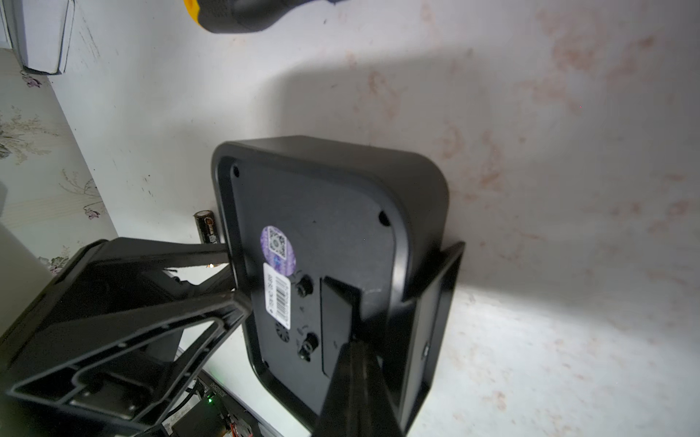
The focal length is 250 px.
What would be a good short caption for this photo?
A black plastic device with rounded corners lies on a pale surface with reddish marks.

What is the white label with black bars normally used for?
Scanning to identify the product.

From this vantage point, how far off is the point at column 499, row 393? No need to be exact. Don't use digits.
One hundred eight millimetres

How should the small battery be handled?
Keep it dry and don't puncture it.

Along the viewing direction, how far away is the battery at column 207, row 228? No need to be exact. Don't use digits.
Two hundred six millimetres

